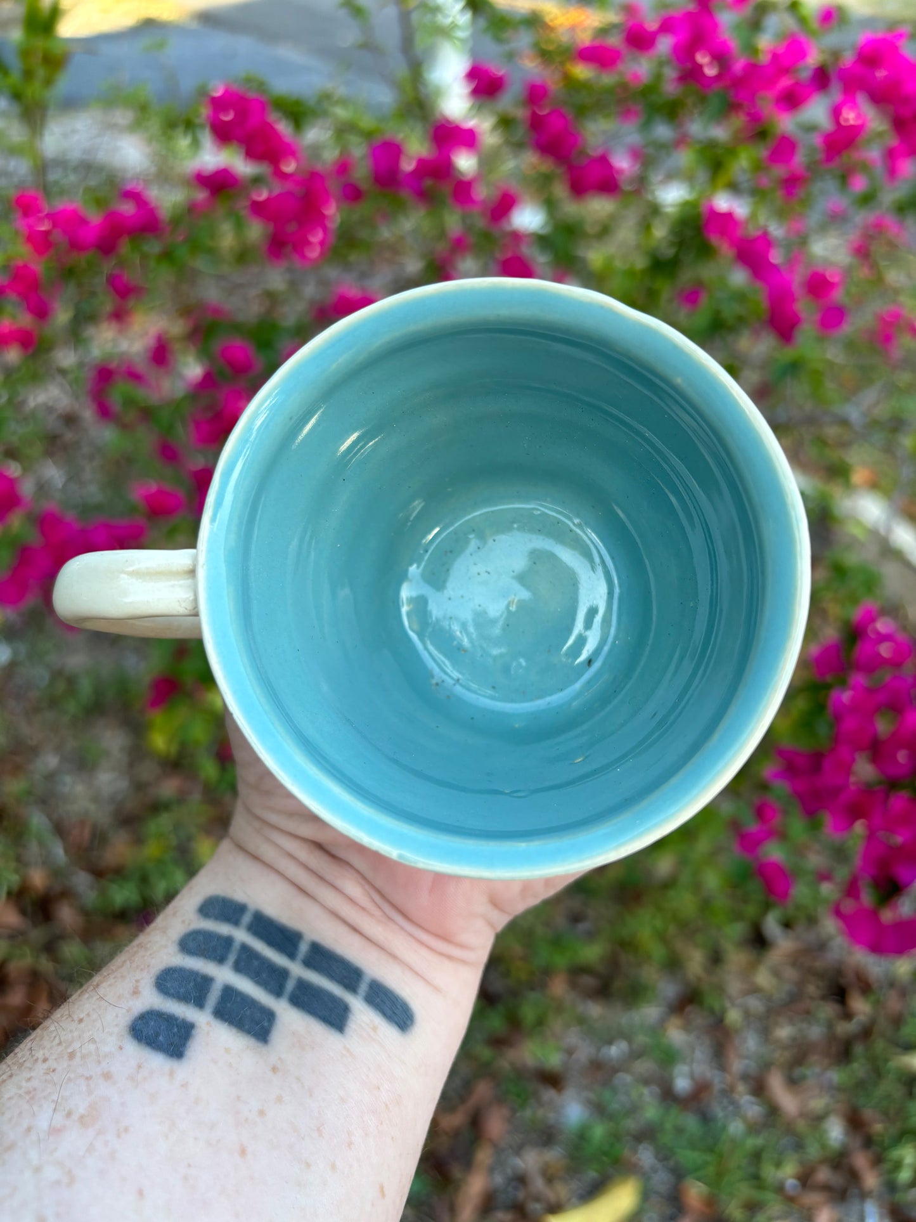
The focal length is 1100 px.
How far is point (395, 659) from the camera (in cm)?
22.3
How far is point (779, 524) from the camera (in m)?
0.175
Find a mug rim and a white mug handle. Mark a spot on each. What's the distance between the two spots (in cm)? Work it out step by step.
Mug rim: at (436, 838), depth ≈ 17.4 cm
White mug handle: at (131, 593), depth ≈ 17.4 cm
Offset across the image ≈ 6.2 cm
Depth offset = 17.4 - 17.4 = 0.0 cm
Straight-line distance = sqrt(offset across the image^2 + depth offset^2) = sqrt(6.2^2 + 0.0^2) = 6.2 cm
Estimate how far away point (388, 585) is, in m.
0.228
